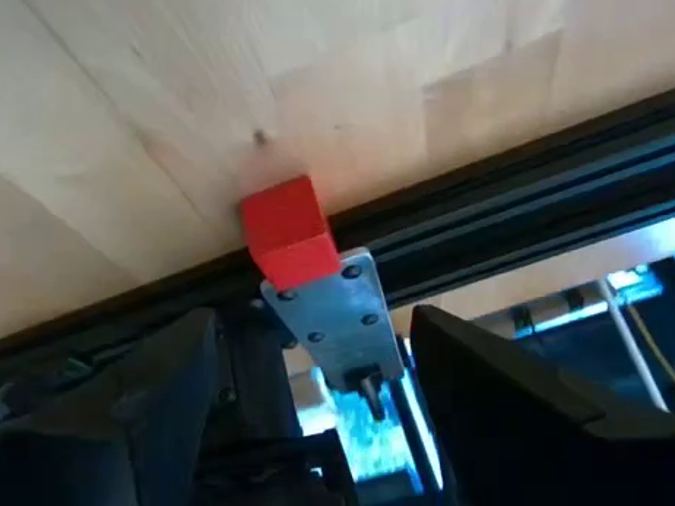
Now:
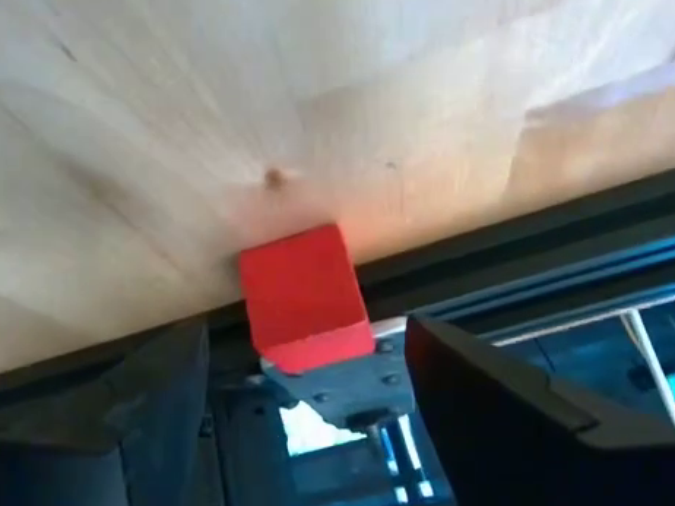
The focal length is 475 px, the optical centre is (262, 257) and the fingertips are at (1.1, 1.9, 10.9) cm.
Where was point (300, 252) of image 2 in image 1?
[282, 198]
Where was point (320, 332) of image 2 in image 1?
[296, 244]
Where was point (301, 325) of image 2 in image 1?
[284, 241]
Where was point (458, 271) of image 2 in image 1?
[402, 214]
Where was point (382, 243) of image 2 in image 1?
[343, 194]
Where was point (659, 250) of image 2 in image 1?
[553, 189]
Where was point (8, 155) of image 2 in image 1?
[97, 120]
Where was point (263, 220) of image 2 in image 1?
[255, 172]
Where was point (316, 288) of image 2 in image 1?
[294, 220]
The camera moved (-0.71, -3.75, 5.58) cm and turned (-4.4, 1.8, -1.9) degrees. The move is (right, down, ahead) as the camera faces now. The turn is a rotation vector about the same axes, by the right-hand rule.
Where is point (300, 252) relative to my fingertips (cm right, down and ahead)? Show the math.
Match in image 1: (282, 198)
Lens distortion: small
Corrected for the turn = (282, 198) rotated by (4.4, -1.8, 1.9) degrees = (270, 161)
Shift in y = 161 - 252 = -91 px
Pixels from centre = 161 - 257 = -96 px
Depth = (focal length * move down - pixels from centre * move ahead) / shift = (475 * (-3.75) - (-96) * 5.58) / (-91) = (-1781.25 - (-535.68)) / (-91) = -1245.57 / (-91) = 13.7 cm
Right of the camera = (x - centre x) * depth / focal length = (300 - 262) * 13.7 / 475 = 1.1 cm
Down from the camera = (y - centre y) * depth / focal length = (252 - 257) * 13.7 / 475 = -0.1 cm
From the fingertips = (right, down, depth) - fingertips = (1.1, -0.1, 13.7) - (1.1, 1.9, 10.9) = (0.0, -2.0, 2.8) cm
Would closing now pinch that exact spot? no
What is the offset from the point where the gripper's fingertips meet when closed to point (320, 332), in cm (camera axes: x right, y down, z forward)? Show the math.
Match in image 1: (296, 244)
Lens distortion: small
Corrected for the turn = (296, 244) rotated by (4.4, -1.8, 1.9) degrees = (282, 208)
Shift in y = 208 - 332 = -124 px
Pixels from centre = 208 - 257 = -49 px
Depth = (focal length * move down - pixels from centre * move ahead) / shift = (475 * (-3.75) - (-49) * 5.58) / (-124) = (-1781.25 - (-273.42)) / (-124) = -1507.83 / (-124) = 12.2 cm
Right of the camera = (x - centre x) * depth / focal length = (320 - 262) * 12.2 / 475 = 1.5 cm
Down from the camera = (y - centre y) * depth / focal length = (332 - 257) * 12.2 / 475 = 1.9 cm
From the fingertips = (right, down, depth) - fingertips = (1.5, 1.9, 12.2) - (1.1, 1.9, 10.9) = (0.4, 0.0, 1.3) cm
Would closing now pinch that exact spot? maybe
